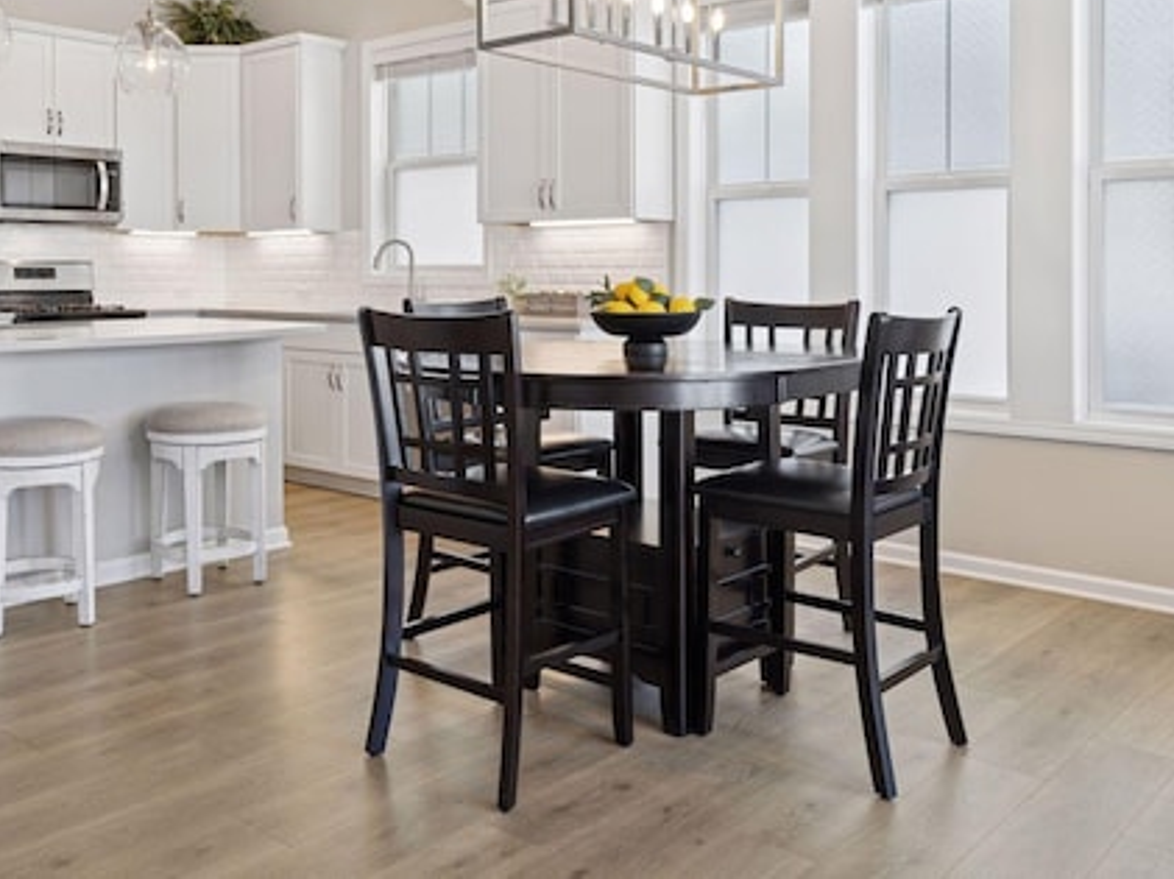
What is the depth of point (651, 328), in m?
3.13
